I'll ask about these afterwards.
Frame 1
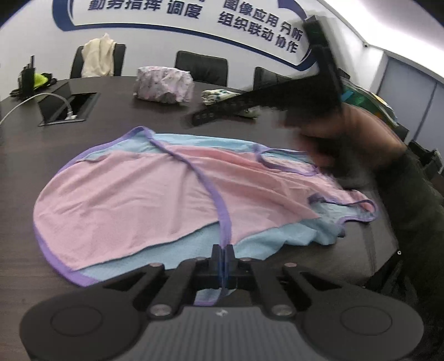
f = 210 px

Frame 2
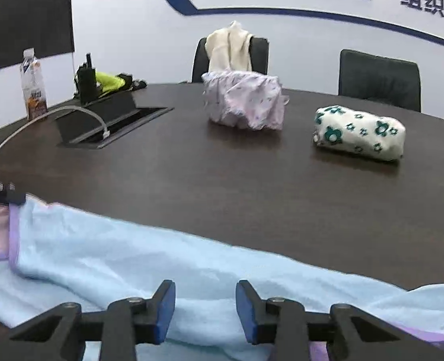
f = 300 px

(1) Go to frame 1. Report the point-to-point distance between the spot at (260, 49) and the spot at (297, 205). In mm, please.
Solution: 3144
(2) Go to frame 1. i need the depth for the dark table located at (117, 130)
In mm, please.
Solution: 337
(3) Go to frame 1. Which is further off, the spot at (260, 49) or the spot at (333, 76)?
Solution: spot at (260, 49)
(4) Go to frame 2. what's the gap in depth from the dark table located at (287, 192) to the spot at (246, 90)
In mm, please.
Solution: 161
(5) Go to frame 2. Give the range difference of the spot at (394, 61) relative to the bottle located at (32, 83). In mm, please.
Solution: 723
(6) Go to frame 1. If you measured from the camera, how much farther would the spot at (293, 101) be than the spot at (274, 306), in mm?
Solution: 98
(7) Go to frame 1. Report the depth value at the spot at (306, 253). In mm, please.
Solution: 221
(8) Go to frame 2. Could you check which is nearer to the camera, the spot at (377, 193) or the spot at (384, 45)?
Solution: spot at (377, 193)
